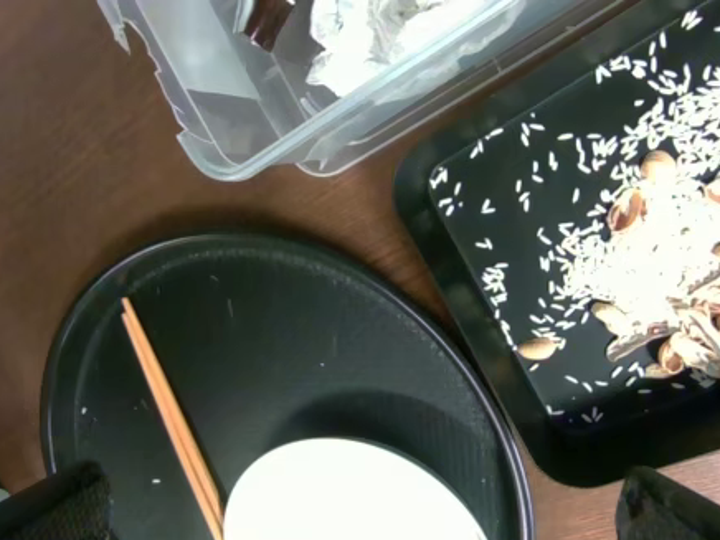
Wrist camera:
Lining up with the white plate seen at 349,525 — what's the left/right and up/down move for the gripper? Reply in plain English.
Answer:
0.8 cm to the left and 20.8 cm down in the gripper's frame.
Is 40 cm more than the distance from the fingertips to the round black tray seen at 301,354? (Y/N)
Answer:
Y.
How far forward of the tool tip is the white plate seen at 349,525, along the tool axis? Reply in plain English.
Answer:
Looks like 18.2 cm.
